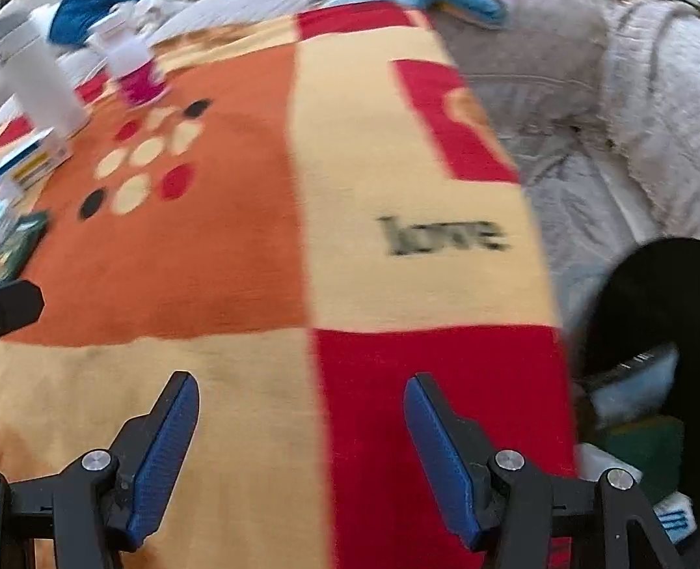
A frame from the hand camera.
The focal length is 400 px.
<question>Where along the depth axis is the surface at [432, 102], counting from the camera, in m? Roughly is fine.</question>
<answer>0.25</answer>
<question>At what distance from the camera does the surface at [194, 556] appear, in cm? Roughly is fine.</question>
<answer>11</answer>
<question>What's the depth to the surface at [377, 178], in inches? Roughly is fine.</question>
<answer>8</answer>
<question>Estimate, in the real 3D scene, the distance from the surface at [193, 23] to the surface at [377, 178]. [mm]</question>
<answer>1067</answer>
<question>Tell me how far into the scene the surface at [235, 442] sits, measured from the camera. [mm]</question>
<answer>133</answer>
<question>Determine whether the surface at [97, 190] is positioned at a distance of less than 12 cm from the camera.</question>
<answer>No</answer>
